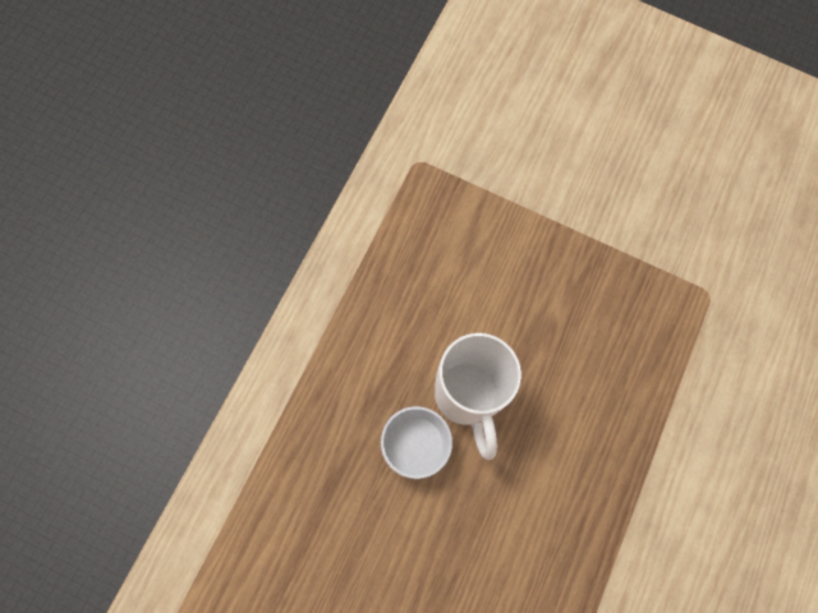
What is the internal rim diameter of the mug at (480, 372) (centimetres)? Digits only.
7
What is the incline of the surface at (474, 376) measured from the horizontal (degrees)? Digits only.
1
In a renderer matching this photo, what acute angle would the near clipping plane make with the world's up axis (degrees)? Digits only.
72
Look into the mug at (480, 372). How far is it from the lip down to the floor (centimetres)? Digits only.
10
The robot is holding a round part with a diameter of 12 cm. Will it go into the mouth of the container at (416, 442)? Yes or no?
No.
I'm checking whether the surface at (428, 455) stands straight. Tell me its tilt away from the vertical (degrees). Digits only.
90
